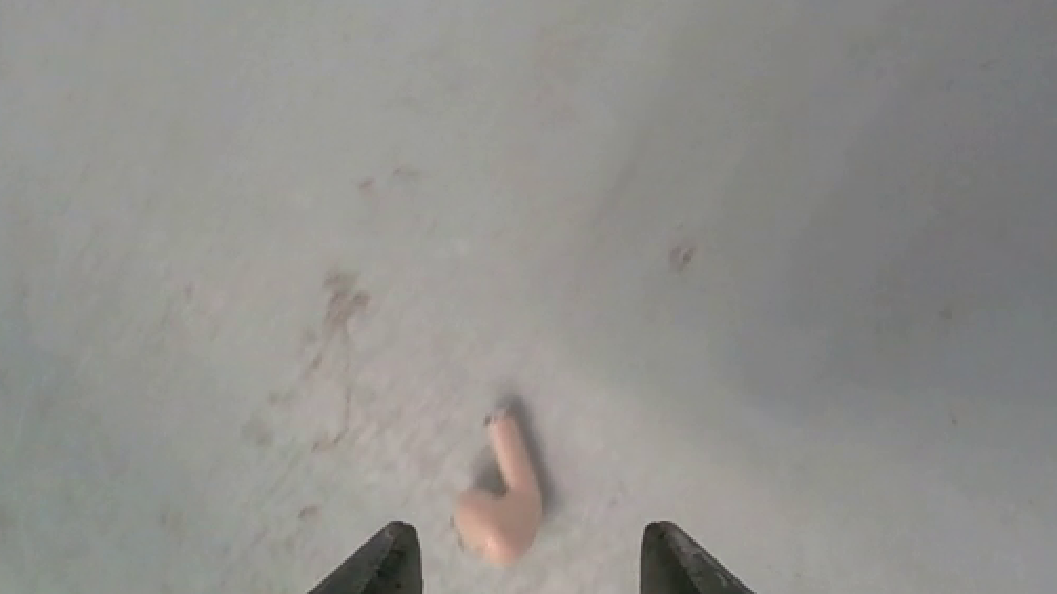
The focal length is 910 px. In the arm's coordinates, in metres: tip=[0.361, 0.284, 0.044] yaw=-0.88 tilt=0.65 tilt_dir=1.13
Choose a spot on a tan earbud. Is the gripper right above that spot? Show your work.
Tan earbud: at (494, 517)
Going straight down, the gripper lands at: (588, 461)
Error right in the image ~ -0.018 m
Error up in the image ~ -0.010 m
Image right, in the arm's axes = (cos(yaw), sin(yaw)) = (cos(-0.88), sin(-0.88)) = (0.637, -0.771)
Image up, in the arm's axes = (-sin(yaw), cos(yaw)) = (0.771, 0.637)
Move = error right * image right + error up * image up = -0.018 * (0.637, -0.771) + (-0.010) * (0.771, 0.637) = (-0.019, 0.008) m
New position = tip + move = (0.361, 0.284) + (-0.019, 0.008) = (0.342, 0.292) m
Length of the move = sqrt((-0.019)**2 + 0.008**2) = 0.021 m
Lined up (within 0.02 m)? 0.021 >= 0.02, so no
